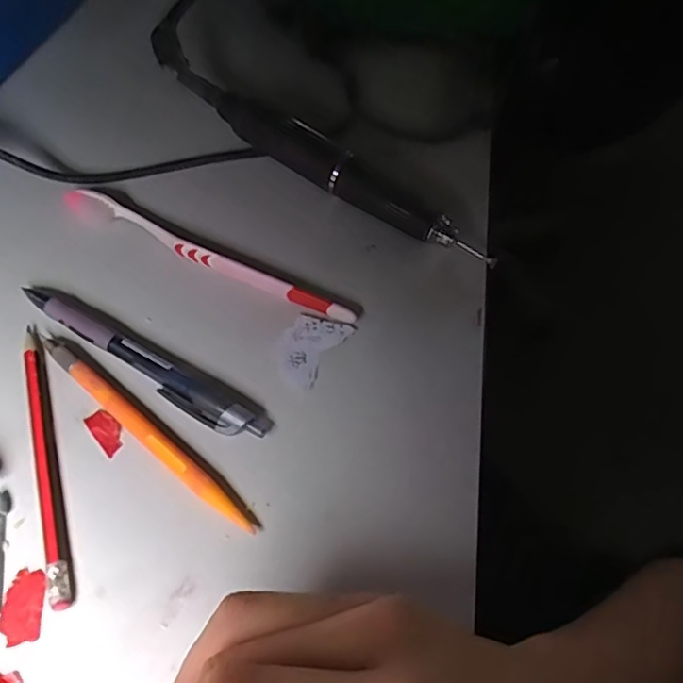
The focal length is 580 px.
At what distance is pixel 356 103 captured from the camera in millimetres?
387

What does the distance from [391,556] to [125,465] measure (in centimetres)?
11.9

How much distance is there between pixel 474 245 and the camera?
31.8 centimetres

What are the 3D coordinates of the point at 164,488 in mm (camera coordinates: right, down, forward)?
(-75, 62, 248)

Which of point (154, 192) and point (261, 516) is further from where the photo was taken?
point (154, 192)

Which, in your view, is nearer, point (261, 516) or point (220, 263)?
point (261, 516)

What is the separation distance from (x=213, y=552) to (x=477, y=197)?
0.24 meters

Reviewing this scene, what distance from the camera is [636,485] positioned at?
31.84 inches

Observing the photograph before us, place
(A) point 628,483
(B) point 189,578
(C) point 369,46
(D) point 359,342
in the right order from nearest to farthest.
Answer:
(B) point 189,578 < (D) point 359,342 < (C) point 369,46 < (A) point 628,483

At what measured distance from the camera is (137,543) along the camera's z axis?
237mm

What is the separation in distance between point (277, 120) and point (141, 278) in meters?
0.12

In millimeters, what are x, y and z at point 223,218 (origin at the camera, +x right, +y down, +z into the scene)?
(-67, -70, 332)

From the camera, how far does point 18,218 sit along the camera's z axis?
316 millimetres

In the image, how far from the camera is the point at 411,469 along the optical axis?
0.852 feet

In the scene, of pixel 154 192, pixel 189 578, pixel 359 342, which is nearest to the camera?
pixel 189 578

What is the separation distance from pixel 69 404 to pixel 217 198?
0.467ft

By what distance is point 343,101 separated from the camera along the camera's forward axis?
0.38 meters

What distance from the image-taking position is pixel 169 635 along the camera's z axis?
0.721 ft

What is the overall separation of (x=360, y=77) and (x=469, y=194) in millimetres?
125

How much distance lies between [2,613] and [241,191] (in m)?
0.23

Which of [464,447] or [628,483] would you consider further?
[628,483]

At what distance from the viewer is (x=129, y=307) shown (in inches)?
11.60

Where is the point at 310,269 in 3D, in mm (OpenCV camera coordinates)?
(-17, -39, 316)
